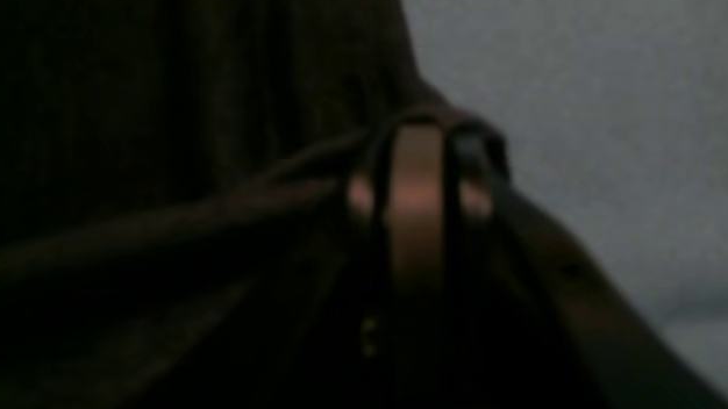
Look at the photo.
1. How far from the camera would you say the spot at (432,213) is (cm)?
It's about 9.4 centimetres away.
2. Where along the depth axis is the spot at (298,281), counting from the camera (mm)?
Close to 83 millimetres.
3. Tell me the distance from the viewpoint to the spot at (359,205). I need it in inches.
Around 3.8 inches.
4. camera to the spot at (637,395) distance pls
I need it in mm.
About 58 millimetres.
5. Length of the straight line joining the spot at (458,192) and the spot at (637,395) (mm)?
Best guess: 45 millimetres.
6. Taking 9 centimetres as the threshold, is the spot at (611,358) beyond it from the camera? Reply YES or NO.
NO
